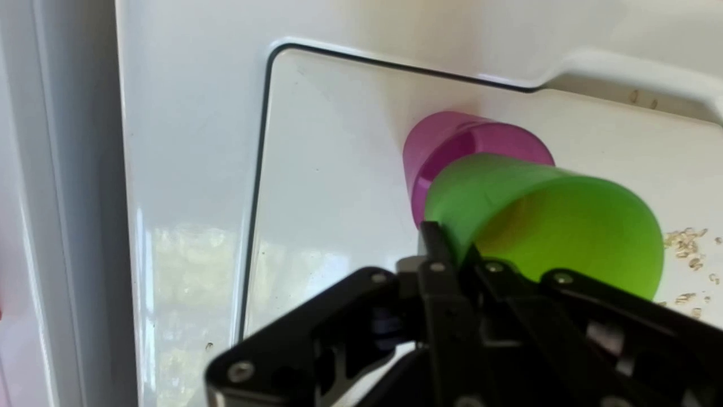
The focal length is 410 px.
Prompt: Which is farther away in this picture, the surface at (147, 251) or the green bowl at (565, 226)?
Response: the surface at (147, 251)

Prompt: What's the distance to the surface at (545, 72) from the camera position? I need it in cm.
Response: about 27.5 cm

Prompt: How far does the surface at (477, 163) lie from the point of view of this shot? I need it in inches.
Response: about 7.3 in

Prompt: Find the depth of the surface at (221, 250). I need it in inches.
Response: about 12.5 in

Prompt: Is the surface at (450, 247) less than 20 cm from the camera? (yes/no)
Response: yes

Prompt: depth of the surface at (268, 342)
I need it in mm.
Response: about 93 mm

